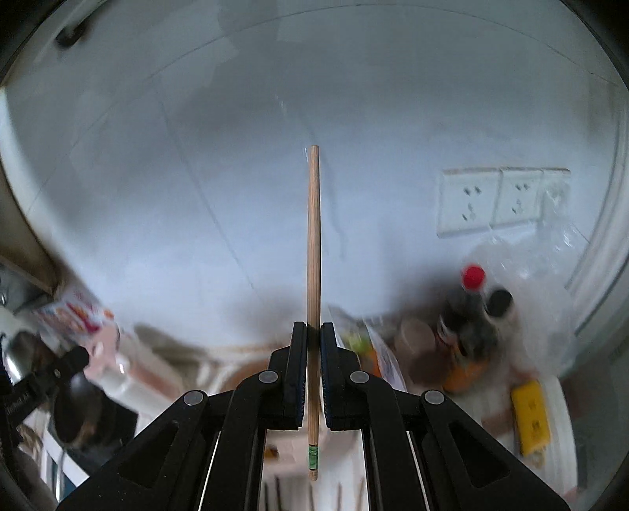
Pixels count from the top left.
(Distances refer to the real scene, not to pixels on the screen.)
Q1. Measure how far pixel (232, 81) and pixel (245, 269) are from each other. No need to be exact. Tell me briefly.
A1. 231 mm or so.

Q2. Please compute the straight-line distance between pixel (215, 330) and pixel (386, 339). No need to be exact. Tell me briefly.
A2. 314 mm

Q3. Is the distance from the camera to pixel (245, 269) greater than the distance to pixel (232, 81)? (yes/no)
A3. Yes.

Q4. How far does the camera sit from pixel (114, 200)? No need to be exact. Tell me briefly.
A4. It's 232 mm away.

